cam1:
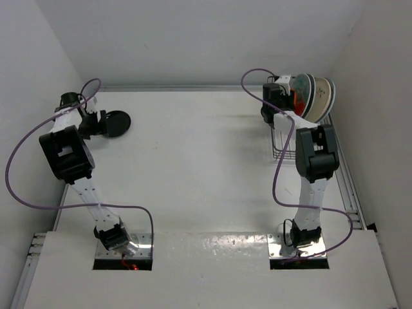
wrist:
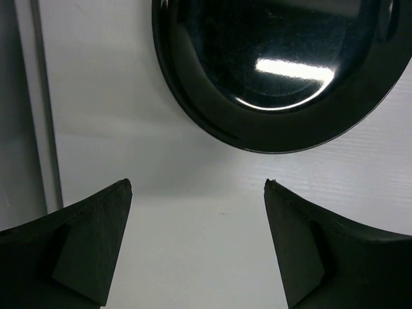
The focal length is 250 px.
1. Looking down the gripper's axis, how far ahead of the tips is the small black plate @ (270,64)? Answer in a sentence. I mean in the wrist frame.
Moving straight along its axis, the tool tip reaches the level of the small black plate @ (270,64) after 2.3 inches.
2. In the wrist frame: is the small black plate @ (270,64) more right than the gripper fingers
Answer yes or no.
Yes.
